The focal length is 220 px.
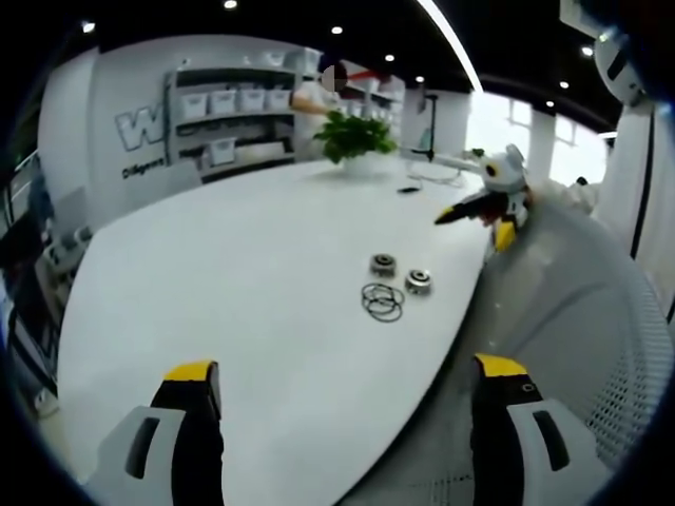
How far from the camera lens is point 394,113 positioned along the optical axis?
3753 millimetres

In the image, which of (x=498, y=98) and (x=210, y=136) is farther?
(x=498, y=98)

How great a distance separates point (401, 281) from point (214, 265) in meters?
0.312

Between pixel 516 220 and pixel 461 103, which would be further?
pixel 461 103

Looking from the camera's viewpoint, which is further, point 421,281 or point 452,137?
point 452,137

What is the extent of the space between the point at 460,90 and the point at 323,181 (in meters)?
5.309

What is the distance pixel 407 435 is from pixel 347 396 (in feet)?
0.225

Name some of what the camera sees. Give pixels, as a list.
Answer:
- grey mesh chair [591,349]

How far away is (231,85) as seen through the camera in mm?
1826

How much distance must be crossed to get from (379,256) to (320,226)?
190 mm

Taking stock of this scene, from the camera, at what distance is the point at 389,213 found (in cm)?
56.9

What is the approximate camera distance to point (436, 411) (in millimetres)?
165

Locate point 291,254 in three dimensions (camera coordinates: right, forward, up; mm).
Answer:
(-89, 383, 8)

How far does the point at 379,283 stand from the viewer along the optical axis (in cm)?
32.3

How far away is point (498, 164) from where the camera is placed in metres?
0.274

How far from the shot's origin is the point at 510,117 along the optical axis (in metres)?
3.118

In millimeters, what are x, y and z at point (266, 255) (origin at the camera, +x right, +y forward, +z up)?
(-134, 378, 6)

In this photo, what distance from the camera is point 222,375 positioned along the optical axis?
181 millimetres
